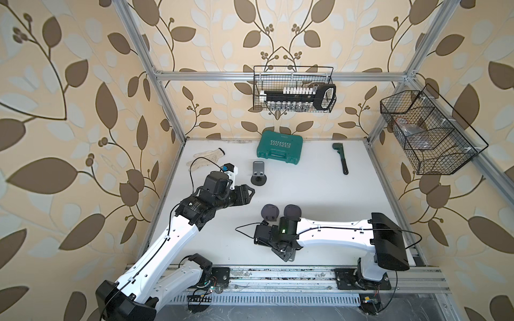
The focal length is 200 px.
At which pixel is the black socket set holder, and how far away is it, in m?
(297, 98), 0.860 m
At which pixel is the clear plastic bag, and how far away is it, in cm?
(416, 137), 71.5 cm
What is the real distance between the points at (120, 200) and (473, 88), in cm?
130.4
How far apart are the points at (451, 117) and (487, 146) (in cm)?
18.3
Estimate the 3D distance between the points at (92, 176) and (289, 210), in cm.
75.3
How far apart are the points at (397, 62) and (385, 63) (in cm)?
5.2
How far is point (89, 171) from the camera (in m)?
0.62
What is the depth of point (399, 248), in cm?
45.5
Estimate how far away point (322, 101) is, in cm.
86.8
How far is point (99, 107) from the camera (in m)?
0.64
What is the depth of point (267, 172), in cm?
109.8
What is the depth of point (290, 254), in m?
0.66
